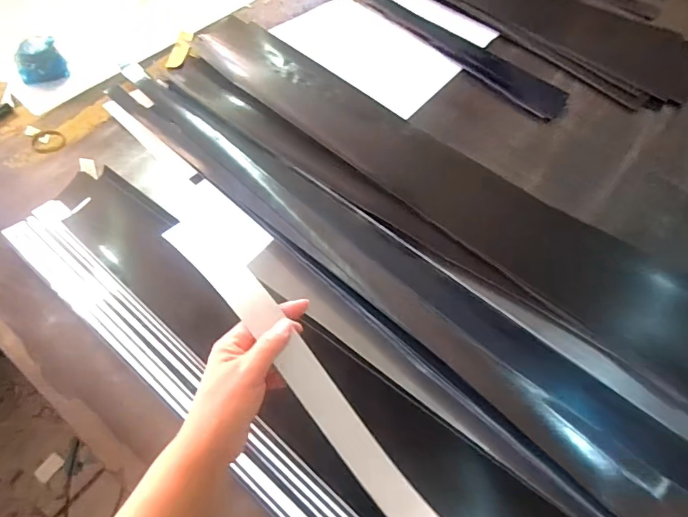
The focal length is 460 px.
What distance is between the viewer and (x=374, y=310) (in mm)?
592

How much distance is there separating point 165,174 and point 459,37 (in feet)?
2.029

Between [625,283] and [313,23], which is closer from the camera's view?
[625,283]

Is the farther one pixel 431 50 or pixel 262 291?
pixel 431 50

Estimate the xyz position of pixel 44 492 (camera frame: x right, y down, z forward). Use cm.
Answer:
(-77.6, 60.3, 116.6)

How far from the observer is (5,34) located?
742 millimetres

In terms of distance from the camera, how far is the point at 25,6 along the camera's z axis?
30.61 inches

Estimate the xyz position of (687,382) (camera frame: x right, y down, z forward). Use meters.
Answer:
(0.422, 0.151, 0.636)

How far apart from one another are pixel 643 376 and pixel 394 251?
363mm

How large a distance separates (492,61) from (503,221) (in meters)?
0.334

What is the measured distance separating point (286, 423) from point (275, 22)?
72.8 centimetres

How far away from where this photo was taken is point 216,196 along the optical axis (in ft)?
2.097

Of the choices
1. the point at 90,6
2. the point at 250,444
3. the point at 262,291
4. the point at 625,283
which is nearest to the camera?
the point at 262,291

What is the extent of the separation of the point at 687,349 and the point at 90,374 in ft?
2.455

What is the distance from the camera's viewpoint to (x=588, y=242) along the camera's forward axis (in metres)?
0.699

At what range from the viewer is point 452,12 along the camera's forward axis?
907 millimetres

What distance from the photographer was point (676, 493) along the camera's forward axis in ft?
1.748

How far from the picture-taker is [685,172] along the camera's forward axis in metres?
0.756

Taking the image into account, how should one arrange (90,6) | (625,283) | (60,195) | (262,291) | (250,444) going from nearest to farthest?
1. (262,291)
2. (250,444)
3. (60,195)
4. (625,283)
5. (90,6)

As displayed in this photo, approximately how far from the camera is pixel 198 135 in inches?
26.51

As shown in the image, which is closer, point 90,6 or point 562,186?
point 562,186

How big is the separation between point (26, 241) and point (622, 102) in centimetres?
94.6

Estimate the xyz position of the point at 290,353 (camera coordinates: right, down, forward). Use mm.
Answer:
(-49, 83, 413)
